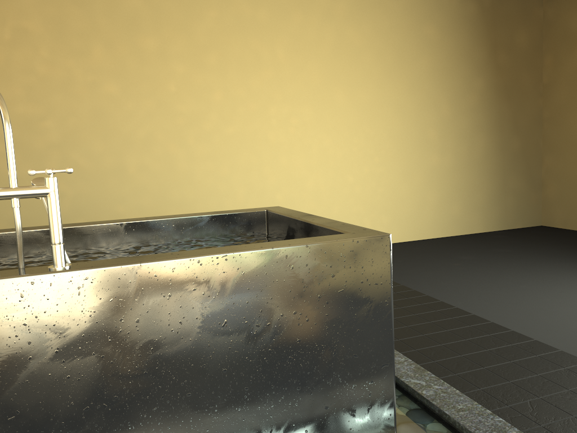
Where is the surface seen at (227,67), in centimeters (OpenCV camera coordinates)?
(-57, -132, 465)

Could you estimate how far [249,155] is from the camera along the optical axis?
480 cm

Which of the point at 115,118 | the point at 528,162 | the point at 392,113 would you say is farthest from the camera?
the point at 528,162

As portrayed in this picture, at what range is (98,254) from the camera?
2.05 metres

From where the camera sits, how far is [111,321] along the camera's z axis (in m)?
1.25

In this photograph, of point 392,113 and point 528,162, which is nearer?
point 392,113

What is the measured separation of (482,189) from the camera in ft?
18.9

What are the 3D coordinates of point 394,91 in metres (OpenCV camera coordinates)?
(1.12, -1.24, 5.27)

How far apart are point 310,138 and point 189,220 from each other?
9.53ft

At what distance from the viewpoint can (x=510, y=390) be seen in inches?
80.7

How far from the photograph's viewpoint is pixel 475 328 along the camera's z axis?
2759mm

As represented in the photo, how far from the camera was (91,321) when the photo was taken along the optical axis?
1.24m

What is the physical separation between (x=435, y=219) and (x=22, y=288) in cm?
496

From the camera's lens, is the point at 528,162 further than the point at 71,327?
Yes

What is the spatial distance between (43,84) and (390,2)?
343cm

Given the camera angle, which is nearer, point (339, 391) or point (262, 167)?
point (339, 391)

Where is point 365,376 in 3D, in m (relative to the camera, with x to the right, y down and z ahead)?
(0.24, 0.51, 1.52)

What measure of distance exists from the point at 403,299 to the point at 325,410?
1991 millimetres

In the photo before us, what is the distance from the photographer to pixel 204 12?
454cm

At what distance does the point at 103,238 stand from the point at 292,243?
1089 mm

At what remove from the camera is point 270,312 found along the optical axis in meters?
1.40

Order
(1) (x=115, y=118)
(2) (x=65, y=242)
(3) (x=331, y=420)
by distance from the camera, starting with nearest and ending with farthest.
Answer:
1. (3) (x=331, y=420)
2. (2) (x=65, y=242)
3. (1) (x=115, y=118)

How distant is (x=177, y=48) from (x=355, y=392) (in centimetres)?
378
